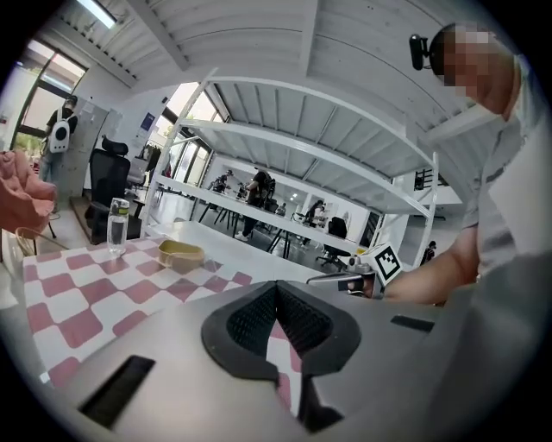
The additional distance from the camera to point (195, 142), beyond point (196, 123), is 3.73 metres.
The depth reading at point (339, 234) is 2.86 metres.
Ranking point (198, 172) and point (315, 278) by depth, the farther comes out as point (198, 172).
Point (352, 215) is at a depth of 3.52 metres.
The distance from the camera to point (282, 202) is 5.70 metres.
